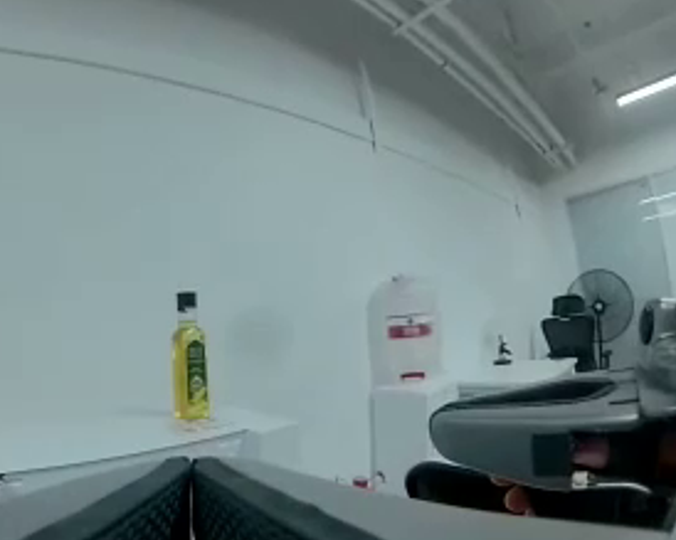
### Tell me the distance from the viewpoint to the yellow oil bottle near <188, 363>. A rough figure will do.
52 centimeters

### Camera-to-spot at pixel <240, 57> range? A rough figure will do.
157 centimeters

### What's the depth of the spot at pixel <169, 289> in this frame? A rough figure will do.
110 centimeters

### What's the camera's distance to the spot at pixel <319, 252>? A rough figure will do.
167 centimeters

### Find the depth of the spot at pixel <349, 390>. A rough figure will do.
167 centimeters

